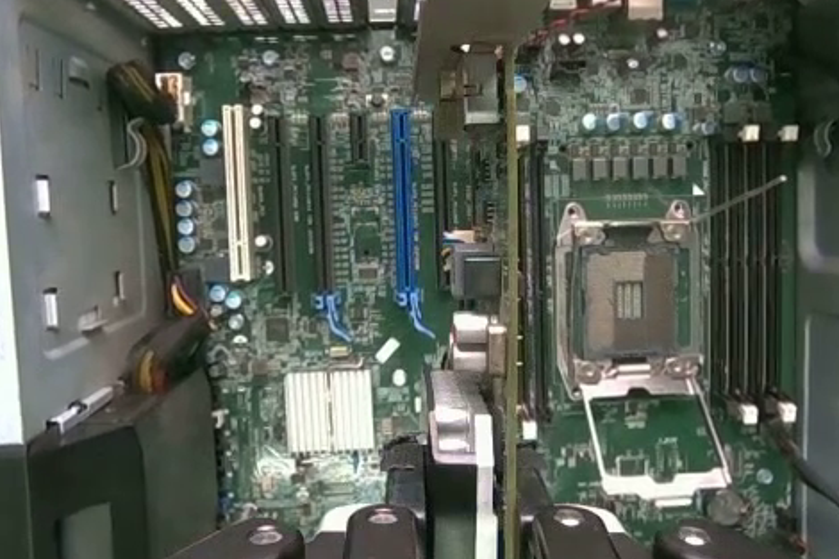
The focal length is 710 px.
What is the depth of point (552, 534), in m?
0.105
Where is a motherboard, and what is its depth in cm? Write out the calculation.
Pixel: (340, 227)
Edge pixels: (204, 279), (791, 253)
Span in pixels = √((791 - 204)² + (279 - 253)²) = 588 px
Physical span ≈ 30.5 cm
Depth = focal length · physical span / span in pixels = 710 · 30.5 / 588 = 36.8 cm
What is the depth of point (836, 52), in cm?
33.3
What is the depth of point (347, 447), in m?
0.358
